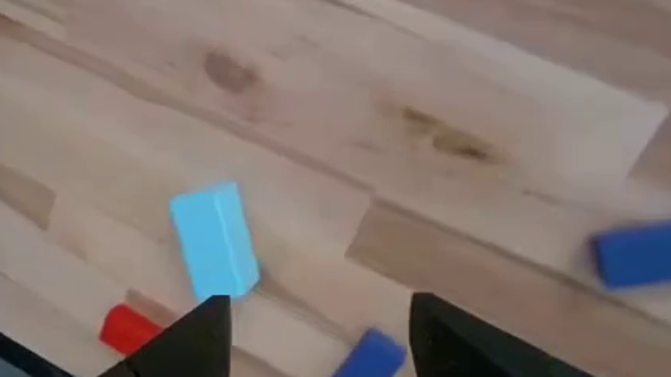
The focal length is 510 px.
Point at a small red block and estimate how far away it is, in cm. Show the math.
Pixel: (130, 328)
Edge pixels: (117, 349), (139, 314)
Size in the image = √((139 - 117)² + (349 - 314)²) = 41 px
Real size ≈ 2.8 cm
Distance from the camera = focal length · real size / size in the image = 510 · 2.8 / 41 = 34.8 cm
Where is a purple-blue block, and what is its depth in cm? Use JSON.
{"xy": [374, 360], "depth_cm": 29.6}
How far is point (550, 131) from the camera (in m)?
0.24
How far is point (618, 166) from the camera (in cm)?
23.6
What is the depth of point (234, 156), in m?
0.29
